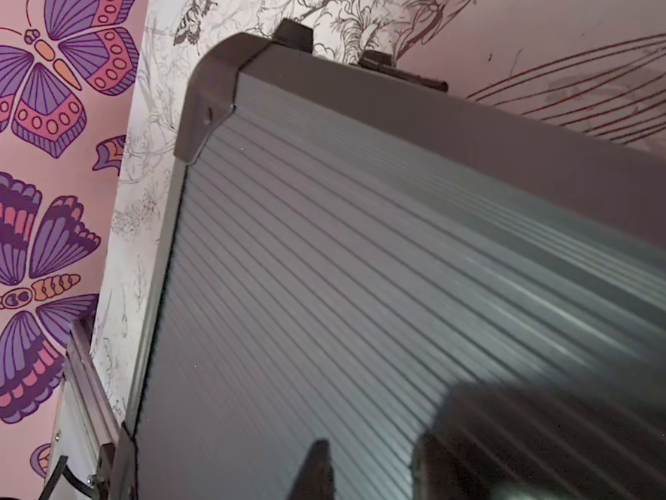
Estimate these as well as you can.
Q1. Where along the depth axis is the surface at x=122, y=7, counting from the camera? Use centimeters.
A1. The depth is 61.5 cm.

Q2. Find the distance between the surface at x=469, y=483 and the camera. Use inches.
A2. Approximately 3.6 in.

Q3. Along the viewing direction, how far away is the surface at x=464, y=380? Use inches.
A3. Its depth is about 3.6 in.

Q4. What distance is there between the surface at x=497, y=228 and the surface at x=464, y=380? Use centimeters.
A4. Roughly 2.6 cm in a straight line.

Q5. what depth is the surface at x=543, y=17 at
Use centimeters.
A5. It's roughly 18.1 cm from the lens.

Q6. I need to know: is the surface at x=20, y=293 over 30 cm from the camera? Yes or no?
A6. Yes

